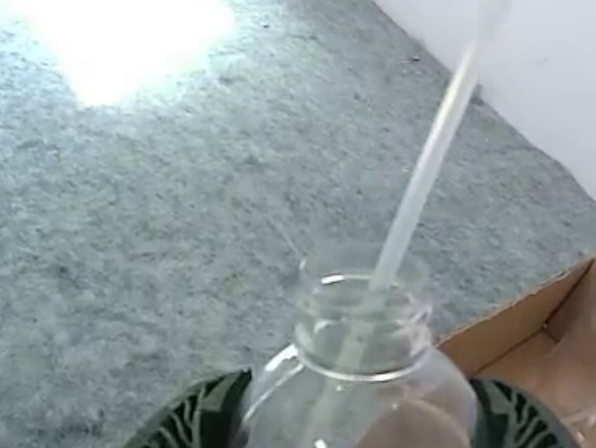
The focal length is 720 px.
closer to camera: the spot at pixel 34,202 or the spot at pixel 389,189?
the spot at pixel 34,202
At what distance from the camera does the spot at pixel 254,90 appear? A rough figure will do.
roughly 46 cm
From where this photo was taken, how far away is the spot at pixel 390,434? A rough figure will do.
roughly 11 cm
Please give distance of the spot at pixel 34,202 from the spot at pixel 104,40. A rough figure will do.
roughly 16 cm
Determine the distance from the spot at pixel 555,159 to the spot at pixel 389,189. A rough figure will do.
roughly 18 cm
